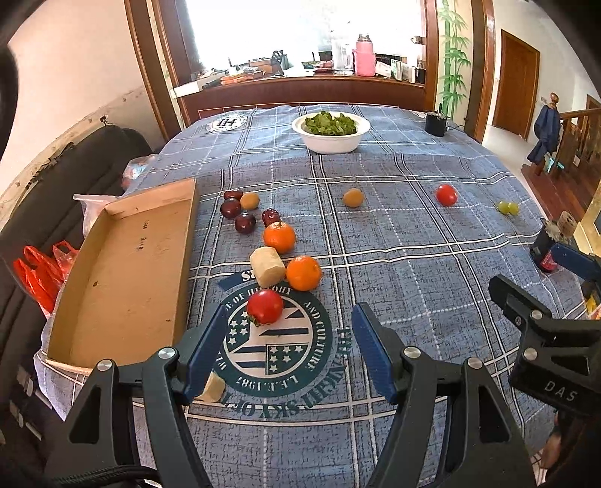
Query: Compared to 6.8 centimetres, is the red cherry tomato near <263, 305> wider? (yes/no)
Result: No
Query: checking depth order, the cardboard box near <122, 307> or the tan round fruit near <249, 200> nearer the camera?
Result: The cardboard box
